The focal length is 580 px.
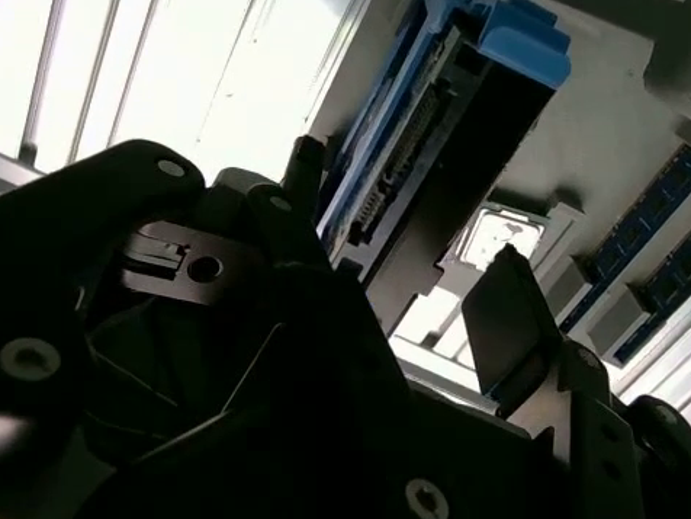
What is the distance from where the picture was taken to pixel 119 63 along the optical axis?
0.27 m

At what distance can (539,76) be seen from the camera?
101 mm

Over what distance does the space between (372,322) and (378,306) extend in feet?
0.16

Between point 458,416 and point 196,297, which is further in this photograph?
point 196,297

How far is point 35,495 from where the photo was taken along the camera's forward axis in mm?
61

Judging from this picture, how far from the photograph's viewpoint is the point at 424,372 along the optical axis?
347 millimetres

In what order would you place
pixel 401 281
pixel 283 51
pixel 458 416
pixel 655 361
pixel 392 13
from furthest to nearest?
pixel 655 361 → pixel 283 51 → pixel 392 13 → pixel 401 281 → pixel 458 416

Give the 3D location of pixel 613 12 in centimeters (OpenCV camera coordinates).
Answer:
(7.5, -6.9, 15.7)

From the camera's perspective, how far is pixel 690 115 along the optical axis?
0.12 metres

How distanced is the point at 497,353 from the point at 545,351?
0.057 ft

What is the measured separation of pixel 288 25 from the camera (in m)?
0.25

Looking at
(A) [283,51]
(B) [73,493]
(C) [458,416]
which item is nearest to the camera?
(B) [73,493]

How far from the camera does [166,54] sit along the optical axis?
0.870ft

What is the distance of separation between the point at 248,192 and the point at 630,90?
0.20 metres

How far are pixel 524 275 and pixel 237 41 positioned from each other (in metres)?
0.18

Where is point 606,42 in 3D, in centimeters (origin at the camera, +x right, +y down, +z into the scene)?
(11.2, -9.3, 24.1)

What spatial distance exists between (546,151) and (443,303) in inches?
3.99

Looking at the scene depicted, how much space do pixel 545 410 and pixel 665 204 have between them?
18.7 cm

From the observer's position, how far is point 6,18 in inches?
10.31

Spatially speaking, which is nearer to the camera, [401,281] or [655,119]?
[401,281]

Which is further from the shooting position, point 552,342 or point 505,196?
point 505,196

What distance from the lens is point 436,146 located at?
0.12 m

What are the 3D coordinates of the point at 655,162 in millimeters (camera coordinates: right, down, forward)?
(146, -46, 265)
